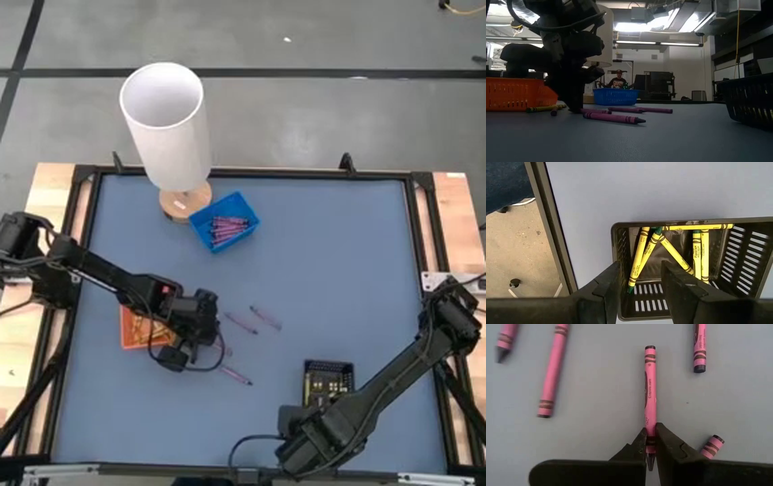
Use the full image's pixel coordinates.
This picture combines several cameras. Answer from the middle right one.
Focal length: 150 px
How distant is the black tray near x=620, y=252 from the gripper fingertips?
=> 4.2 cm.
